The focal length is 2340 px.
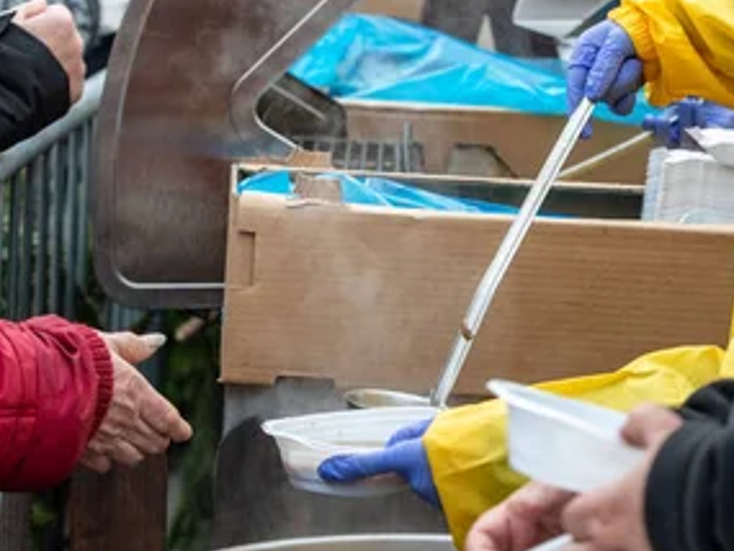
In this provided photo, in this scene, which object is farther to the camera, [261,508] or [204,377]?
[204,377]

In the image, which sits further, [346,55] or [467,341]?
[346,55]

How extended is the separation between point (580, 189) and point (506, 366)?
2.37 ft

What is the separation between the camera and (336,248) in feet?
11.9

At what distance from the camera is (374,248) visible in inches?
143

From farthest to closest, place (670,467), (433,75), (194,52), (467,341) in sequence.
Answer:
(433,75)
(194,52)
(467,341)
(670,467)

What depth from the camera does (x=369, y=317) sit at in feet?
12.0

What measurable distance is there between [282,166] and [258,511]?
26.8 inches

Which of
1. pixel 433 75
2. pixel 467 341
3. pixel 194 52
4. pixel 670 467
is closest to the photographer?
pixel 670 467

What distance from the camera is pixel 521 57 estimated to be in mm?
5591

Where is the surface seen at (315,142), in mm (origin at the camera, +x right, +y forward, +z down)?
(-102, 4623, -262)

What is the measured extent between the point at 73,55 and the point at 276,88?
1.56 ft

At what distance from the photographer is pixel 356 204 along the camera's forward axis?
12.2 feet

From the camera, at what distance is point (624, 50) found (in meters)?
3.55

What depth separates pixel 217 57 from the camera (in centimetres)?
404

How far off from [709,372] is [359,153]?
189cm

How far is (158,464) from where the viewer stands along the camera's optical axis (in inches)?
140

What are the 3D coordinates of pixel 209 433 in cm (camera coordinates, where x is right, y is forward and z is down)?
(-31, 467, 32)

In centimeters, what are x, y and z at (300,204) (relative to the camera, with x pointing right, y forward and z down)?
(-10, 364, -11)

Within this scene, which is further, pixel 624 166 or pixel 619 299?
pixel 624 166

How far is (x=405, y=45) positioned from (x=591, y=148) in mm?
583

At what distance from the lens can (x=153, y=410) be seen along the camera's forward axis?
3005mm

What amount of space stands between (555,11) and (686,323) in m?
1.74
